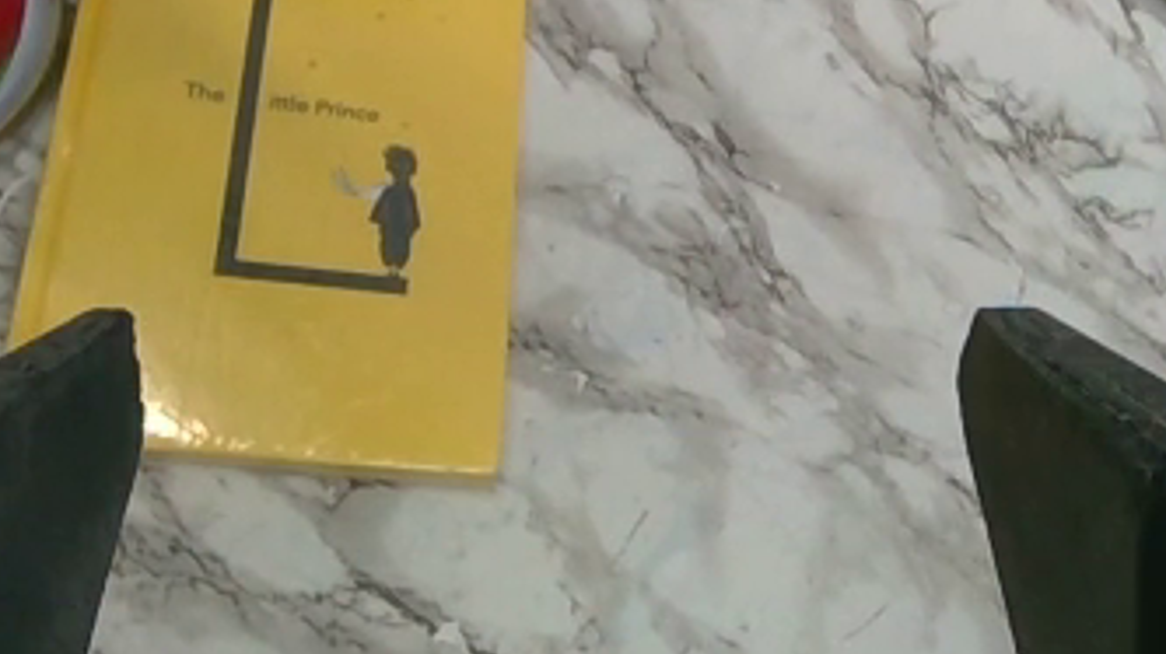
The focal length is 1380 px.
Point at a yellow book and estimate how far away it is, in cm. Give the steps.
Location: (295, 159)
Edges: (55, 128), (514, 205)
Apparent size = sqrt((514 - 55)**2 + (205 - 128)**2) = 465 px
Real size ~ 14.8 cm
Distance from the camera = focal length * real size / apparent size = 1380 * 14.8 / 465 = 43.9 cm
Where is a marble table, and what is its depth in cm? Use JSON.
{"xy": [961, 124], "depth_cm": 54.2}
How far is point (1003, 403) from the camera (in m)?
0.135
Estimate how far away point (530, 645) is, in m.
0.419
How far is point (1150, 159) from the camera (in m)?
0.562
